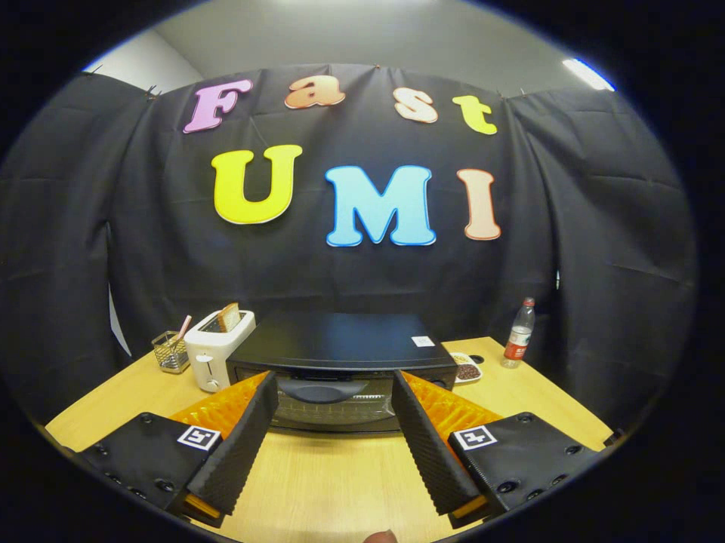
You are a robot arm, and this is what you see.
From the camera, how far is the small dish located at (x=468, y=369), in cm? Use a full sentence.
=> From where the picture was taken, the small dish located at (x=468, y=369) is about 54.9 cm away.
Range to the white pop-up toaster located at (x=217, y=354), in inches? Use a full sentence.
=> The white pop-up toaster located at (x=217, y=354) is at a depth of 15.3 in.
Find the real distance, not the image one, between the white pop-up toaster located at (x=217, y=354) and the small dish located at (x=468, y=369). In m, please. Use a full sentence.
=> The vector from the white pop-up toaster located at (x=217, y=354) to the small dish located at (x=468, y=369) has a length of 0.585 m.
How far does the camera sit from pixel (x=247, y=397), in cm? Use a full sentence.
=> In camera coordinates, pixel (x=247, y=397) has a depth of 10.1 cm.
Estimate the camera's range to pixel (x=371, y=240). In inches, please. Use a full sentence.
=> The camera sees pixel (x=371, y=240) at a depth of 33.3 in.
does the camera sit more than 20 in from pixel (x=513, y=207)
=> yes
